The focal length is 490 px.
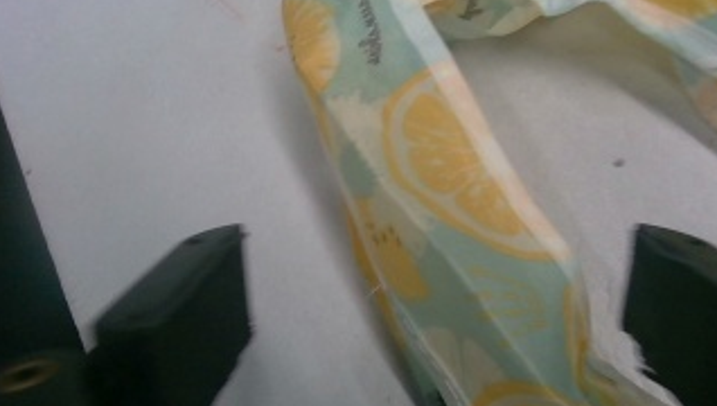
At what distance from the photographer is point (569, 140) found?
0.460ft

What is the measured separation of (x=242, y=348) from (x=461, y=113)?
0.067 metres

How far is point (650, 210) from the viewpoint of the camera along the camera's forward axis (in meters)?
0.128

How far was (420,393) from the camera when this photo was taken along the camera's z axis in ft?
0.393

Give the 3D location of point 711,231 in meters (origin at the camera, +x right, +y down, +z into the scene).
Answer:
(0.094, 0.007, 0.123)

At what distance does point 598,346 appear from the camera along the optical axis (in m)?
0.117

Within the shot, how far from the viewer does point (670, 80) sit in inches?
5.56

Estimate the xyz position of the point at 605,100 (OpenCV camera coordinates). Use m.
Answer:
(0.074, -0.031, 0.144)

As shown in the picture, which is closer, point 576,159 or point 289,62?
point 576,159

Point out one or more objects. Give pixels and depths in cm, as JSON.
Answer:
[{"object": "handle strap", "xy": [445, 165], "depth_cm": 10.1}]

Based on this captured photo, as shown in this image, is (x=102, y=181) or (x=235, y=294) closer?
(x=235, y=294)

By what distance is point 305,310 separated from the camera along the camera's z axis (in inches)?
5.27

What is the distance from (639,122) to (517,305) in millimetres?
88

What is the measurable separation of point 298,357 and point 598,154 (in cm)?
10.1

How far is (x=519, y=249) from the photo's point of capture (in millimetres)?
92

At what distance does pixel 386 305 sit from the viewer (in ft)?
0.426

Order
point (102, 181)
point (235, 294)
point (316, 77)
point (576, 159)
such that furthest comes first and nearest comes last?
point (102, 181), point (576, 159), point (316, 77), point (235, 294)

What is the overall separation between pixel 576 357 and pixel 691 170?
0.083 meters
